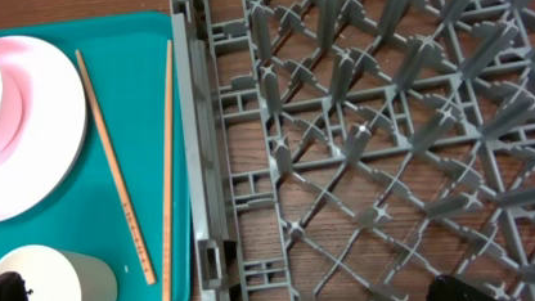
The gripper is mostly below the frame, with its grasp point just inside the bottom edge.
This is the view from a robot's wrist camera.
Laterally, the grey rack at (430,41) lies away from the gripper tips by 13.0 centimetres right.
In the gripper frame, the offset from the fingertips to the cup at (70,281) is 10.4 centimetres left, 12.7 centimetres down and 14.1 centimetres forward.
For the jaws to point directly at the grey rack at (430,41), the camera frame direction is up.
